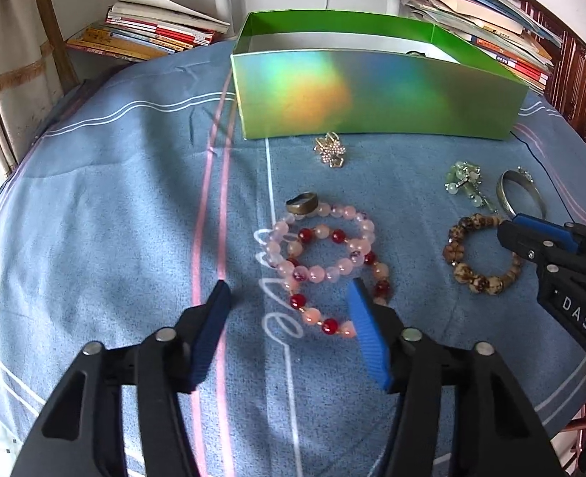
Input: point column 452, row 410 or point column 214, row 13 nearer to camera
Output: point column 452, row 410
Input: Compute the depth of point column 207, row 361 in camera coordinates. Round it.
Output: approximately 3 inches
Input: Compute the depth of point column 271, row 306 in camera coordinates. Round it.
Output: approximately 5 inches
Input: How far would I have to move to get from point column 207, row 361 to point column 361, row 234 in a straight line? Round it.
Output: approximately 4 inches
